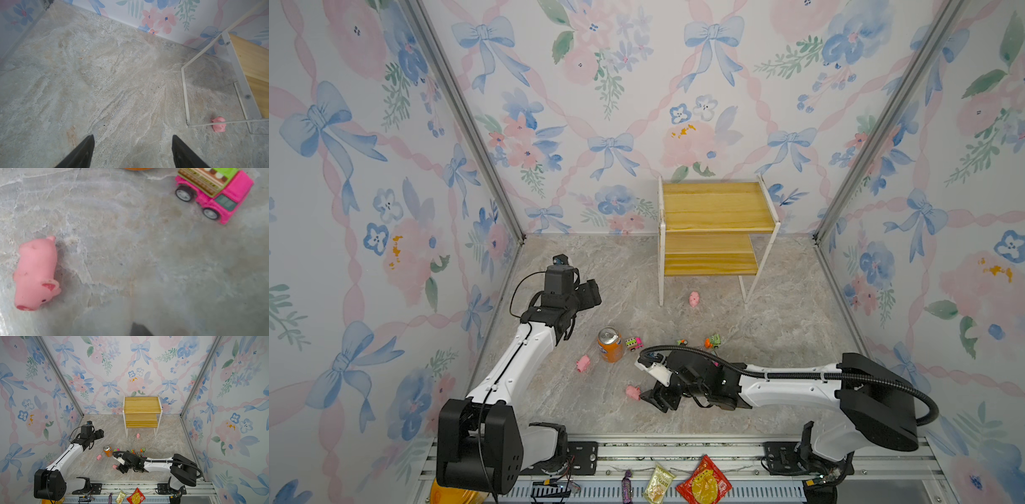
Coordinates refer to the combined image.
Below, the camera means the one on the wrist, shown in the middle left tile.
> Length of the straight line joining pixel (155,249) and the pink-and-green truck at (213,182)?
Roughly 58 mm
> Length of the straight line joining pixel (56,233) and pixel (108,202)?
Roughly 50 mm
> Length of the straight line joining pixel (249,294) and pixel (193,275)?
Roughly 35 mm
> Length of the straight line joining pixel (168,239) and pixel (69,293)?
Roughly 85 mm
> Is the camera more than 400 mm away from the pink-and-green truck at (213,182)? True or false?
False
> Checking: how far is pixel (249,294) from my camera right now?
Roughly 195 mm
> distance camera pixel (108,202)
Roughly 186 mm
